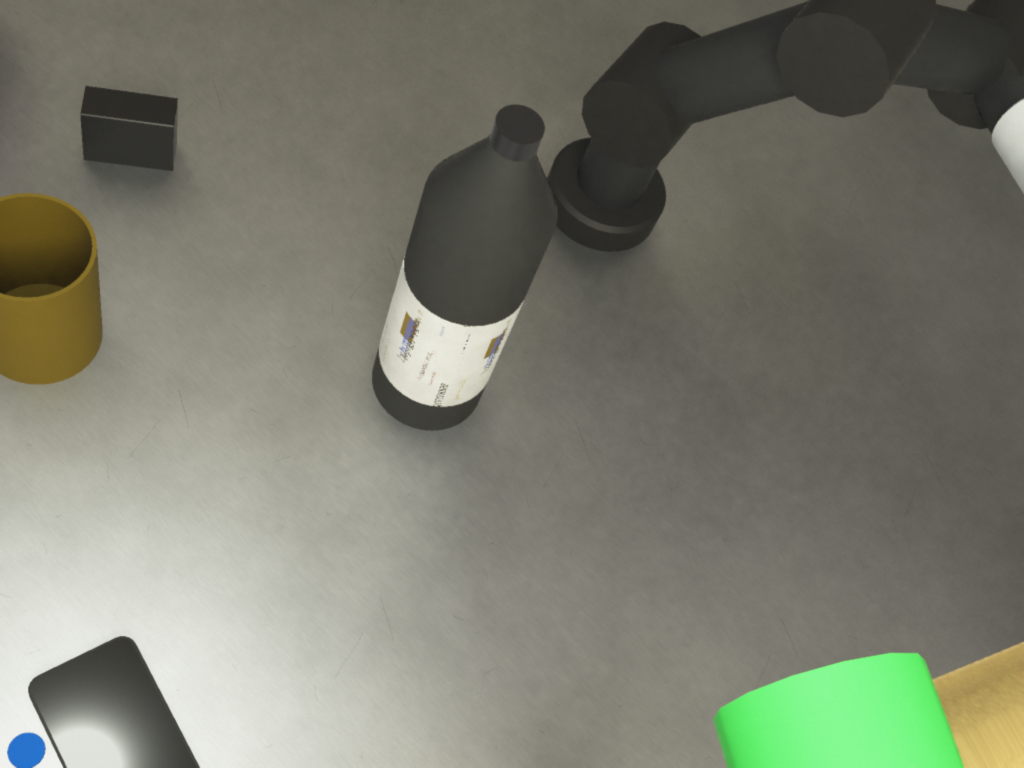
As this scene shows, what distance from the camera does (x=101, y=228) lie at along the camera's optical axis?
1026mm

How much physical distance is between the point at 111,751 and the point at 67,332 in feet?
0.94

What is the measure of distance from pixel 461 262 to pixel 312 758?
344mm

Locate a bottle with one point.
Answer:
[465,274]

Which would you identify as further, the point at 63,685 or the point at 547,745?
the point at 547,745

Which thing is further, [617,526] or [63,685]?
[617,526]

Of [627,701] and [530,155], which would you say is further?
[627,701]

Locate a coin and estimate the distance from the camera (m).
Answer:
[26, 750], 0.825 m

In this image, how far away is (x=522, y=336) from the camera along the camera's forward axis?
106.9cm

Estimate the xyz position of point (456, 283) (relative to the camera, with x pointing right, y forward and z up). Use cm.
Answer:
(-3.6, 83.6, 6.5)

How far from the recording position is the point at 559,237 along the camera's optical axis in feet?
3.70

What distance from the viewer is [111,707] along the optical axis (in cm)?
84.3

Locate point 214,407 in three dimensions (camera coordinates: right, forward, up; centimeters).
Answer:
(-22.3, 97.3, -1.8)

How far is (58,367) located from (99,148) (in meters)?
0.20

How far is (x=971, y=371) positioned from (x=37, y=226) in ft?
2.60

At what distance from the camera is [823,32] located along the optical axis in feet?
2.80

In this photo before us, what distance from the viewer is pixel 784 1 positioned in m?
1.35

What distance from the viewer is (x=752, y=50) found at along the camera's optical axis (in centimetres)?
92.1

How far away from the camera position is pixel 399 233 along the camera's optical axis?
1091 millimetres
